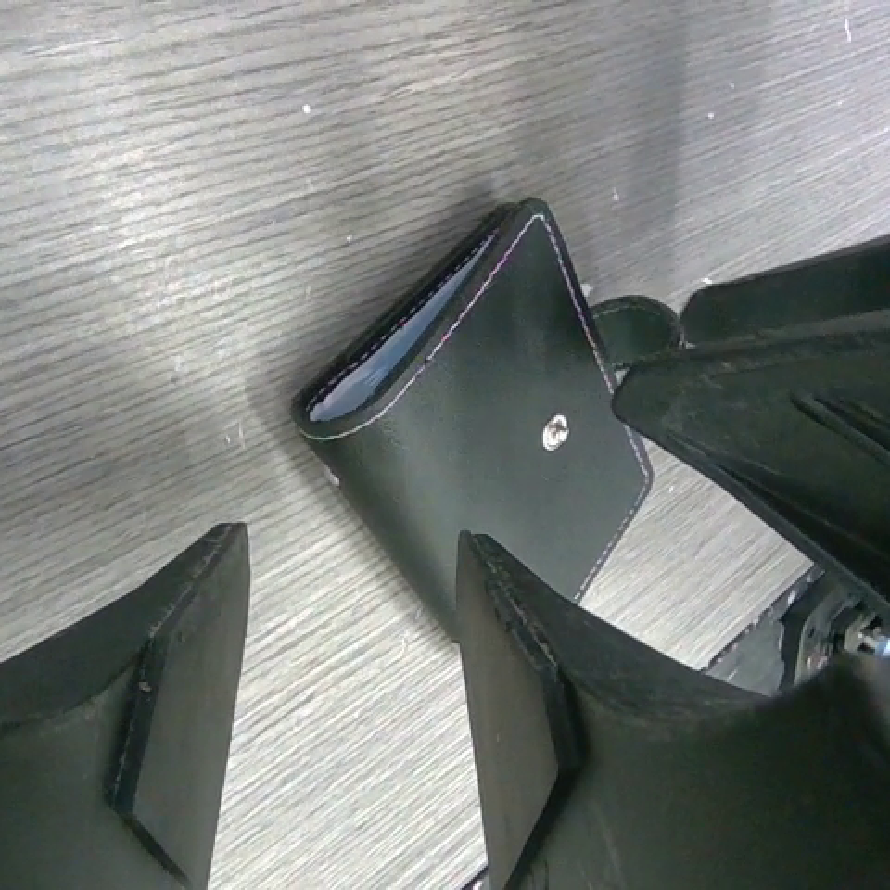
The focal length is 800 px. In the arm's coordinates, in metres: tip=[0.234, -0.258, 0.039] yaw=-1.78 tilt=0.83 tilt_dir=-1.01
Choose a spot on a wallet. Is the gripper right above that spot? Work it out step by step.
Wallet: at (470, 440)
Where the gripper would land: (269, 501)
Error right in the picture ≈ 0.040 m
Error up in the picture ≈ 0.010 m
Picture right, in the arm's axes = (cos(yaw), sin(yaw)) = (cos(-1.78), sin(-1.78)) = (-0.208, -0.978)
Picture up, in the arm's axes = (-sin(yaw), cos(yaw)) = (0.978, -0.208)
Move = error right × picture right + error up × picture up = 0.040 × (-0.208, -0.978) + 0.010 × (0.978, -0.208) = (0.001, -0.041) m
Target = tip + move = (0.234, -0.258) + (0.001, -0.041) = (0.235, -0.299) m
Length of the move = √(0.001² + (-0.041)²) = 0.041 m
Lined up (within 0.02 m)? 0.041 ≥ 0.02, so no
